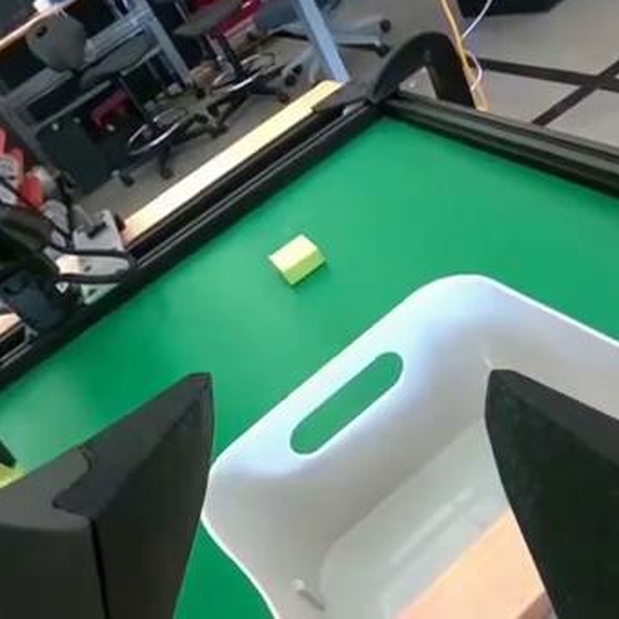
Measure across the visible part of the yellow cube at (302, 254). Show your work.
True span: about 3.2 cm
Edge pixels: (279, 272), (316, 245)
Apparent span = sqrt((316 - 279)^2 + (272 - 245)^2) = 46 px
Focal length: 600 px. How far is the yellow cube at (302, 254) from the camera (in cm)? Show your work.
Distance = focal length * true span / apparent span = 600 * 3.2 / 46 = 41.7 cm
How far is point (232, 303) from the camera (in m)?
0.447
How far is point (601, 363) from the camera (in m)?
0.191
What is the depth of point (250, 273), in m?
0.466
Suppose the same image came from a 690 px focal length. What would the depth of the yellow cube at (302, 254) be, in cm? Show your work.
Distance = focal length * true span / apparent span = 690 * 3.2 / 46 = 48.0 cm
